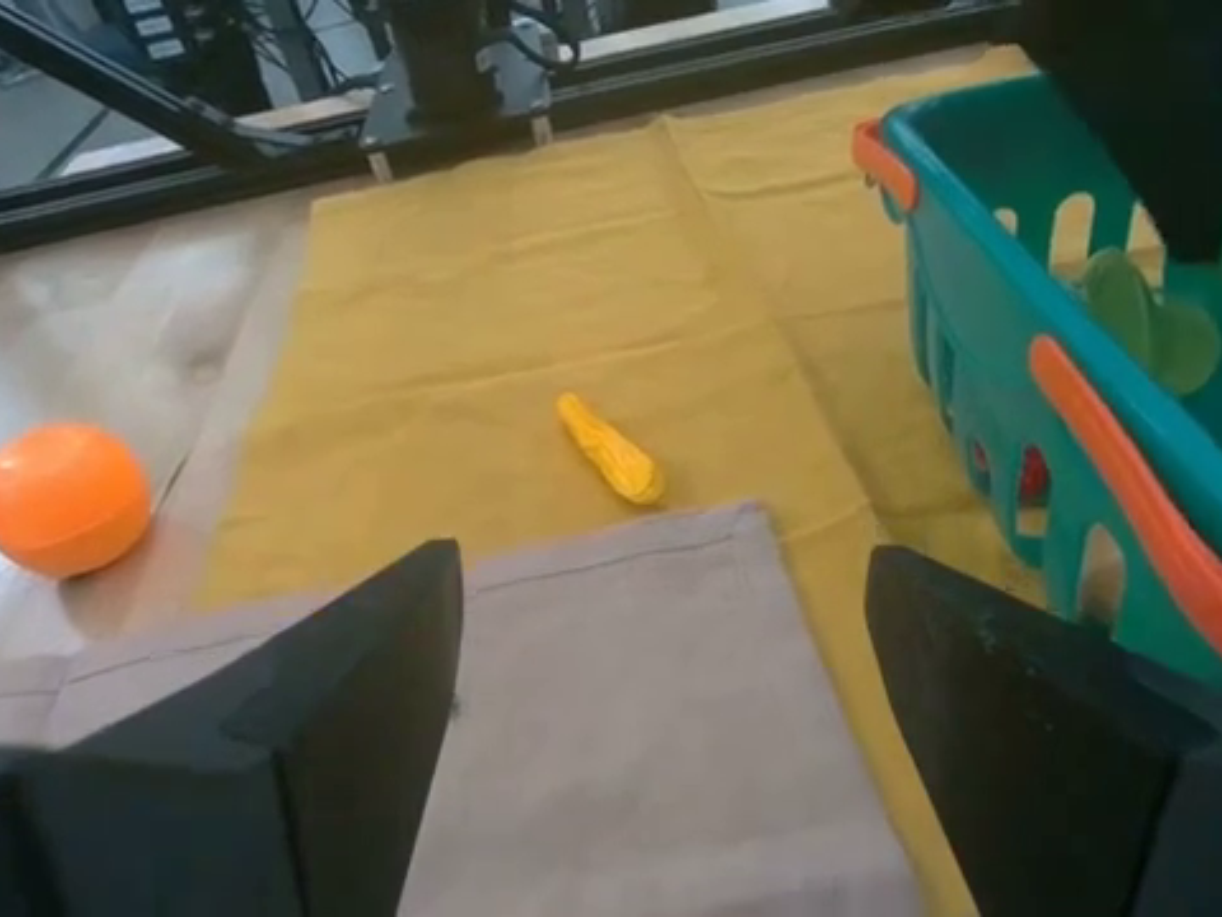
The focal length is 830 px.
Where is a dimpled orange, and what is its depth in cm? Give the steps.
Pixel: (64, 487)
Endpoints: (21, 438), (106, 565)
Size in the image = √((106 - 21)² + (565 - 438)²) = 153 px
Real size ≈ 5.3 cm
Depth = focal length × real size / size in the image = 830 × 5.3 / 153 = 28.8 cm
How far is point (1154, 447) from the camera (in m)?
0.133
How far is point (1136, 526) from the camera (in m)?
0.134
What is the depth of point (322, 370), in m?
0.370
